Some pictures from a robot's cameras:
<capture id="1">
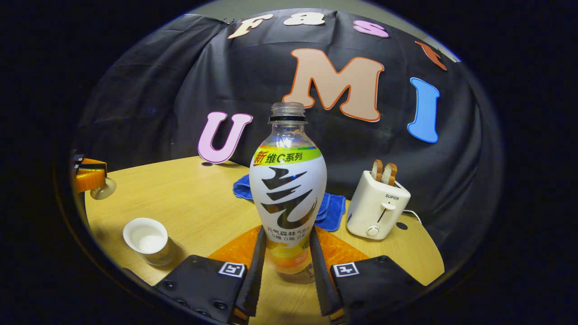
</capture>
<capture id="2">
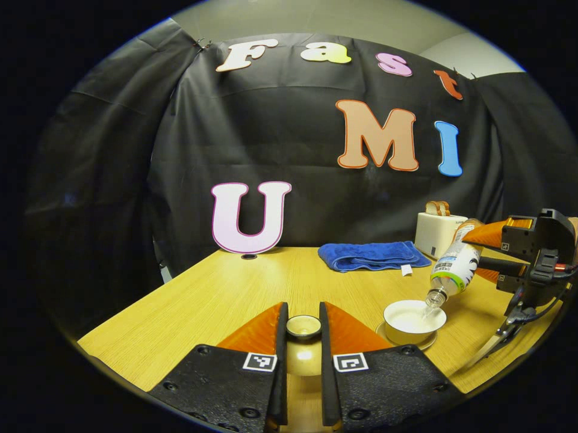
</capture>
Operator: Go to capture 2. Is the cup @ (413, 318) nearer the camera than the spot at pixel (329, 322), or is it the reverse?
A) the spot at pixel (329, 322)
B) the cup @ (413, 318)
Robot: A)
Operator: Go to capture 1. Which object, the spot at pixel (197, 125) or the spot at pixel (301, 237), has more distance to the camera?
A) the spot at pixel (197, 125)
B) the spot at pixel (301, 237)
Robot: A)
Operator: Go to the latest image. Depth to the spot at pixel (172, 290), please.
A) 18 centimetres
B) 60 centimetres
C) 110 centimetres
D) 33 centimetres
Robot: D)
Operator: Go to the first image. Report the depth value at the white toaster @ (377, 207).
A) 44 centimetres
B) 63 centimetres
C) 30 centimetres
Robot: C)
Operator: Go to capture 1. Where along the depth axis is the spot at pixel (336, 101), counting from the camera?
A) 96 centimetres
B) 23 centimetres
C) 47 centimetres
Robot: C)
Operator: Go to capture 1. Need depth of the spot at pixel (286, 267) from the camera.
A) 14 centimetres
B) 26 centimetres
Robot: A)
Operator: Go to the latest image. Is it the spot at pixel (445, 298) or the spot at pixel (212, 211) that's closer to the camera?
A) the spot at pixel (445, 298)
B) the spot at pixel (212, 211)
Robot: A)
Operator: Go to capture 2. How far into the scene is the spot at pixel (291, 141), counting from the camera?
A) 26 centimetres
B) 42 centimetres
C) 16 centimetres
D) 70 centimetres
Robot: D)
